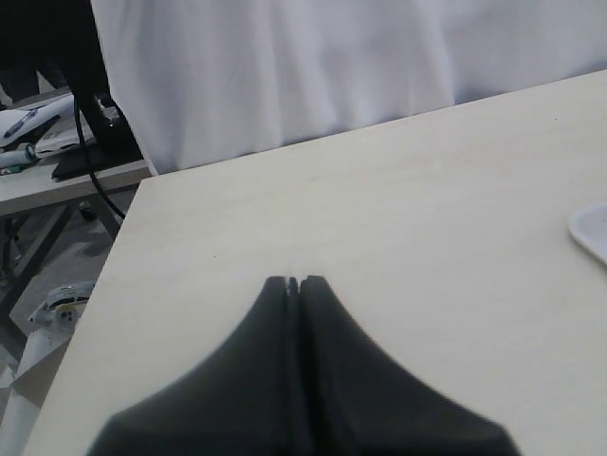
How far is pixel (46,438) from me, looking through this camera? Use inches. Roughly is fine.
15 inches
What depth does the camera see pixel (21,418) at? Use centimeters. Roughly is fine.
47 centimeters
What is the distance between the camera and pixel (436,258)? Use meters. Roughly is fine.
0.43 meters
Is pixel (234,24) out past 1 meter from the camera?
no
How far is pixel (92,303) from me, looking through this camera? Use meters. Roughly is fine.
0.50 meters
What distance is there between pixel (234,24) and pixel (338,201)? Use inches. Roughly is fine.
11 inches
